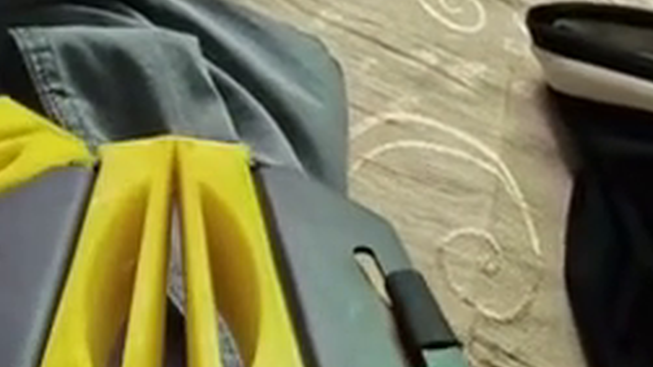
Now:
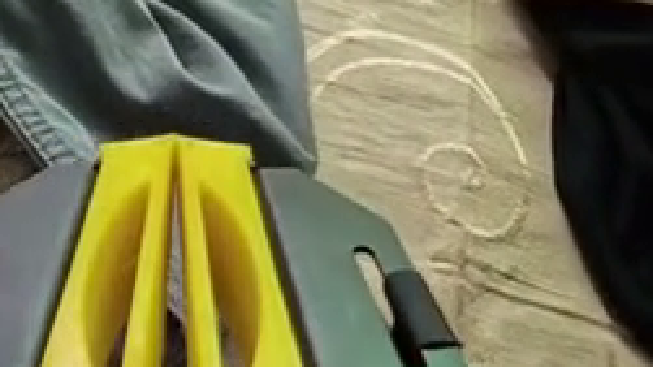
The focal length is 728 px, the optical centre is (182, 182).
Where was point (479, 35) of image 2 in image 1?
[510, 127]
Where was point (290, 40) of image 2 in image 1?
[336, 117]
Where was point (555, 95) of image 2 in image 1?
[574, 192]
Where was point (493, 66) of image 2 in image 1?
[519, 158]
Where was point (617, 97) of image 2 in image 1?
[631, 201]
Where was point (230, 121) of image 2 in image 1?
hidden
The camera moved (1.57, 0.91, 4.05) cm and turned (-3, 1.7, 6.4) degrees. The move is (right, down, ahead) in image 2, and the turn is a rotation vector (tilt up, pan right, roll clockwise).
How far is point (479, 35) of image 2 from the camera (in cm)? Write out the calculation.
Same point in image 1: (510, 127)
Lens distortion: too large to triangulate
Estimated depth ≈ 51.3 cm
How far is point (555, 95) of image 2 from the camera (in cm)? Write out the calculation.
Same point in image 1: (574, 192)
Lens distortion: too large to triangulate
Estimated depth ≈ 48.3 cm
